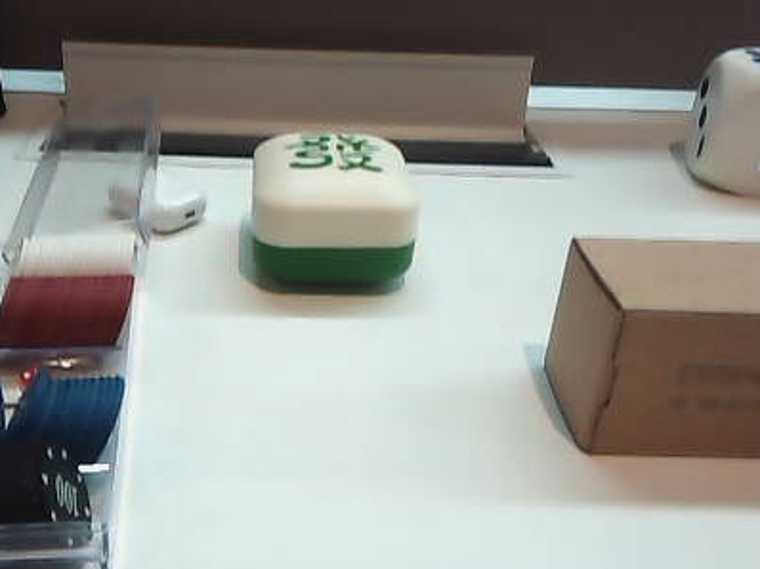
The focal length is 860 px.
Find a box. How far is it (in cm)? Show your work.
Position in the image: (690, 346)
Edges: (704, 453), (709, 243)
Span in the image = √((709 − 704)² + (453 − 243)²) = 210 px
Actual span ≈ 8.8 cm
Depth = focal length × actual span ÷ span in the image = 860 × 8.8 ÷ 210 = 36.0 cm
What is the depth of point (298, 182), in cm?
44.1
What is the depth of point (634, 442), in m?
0.350
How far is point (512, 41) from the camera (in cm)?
70.7
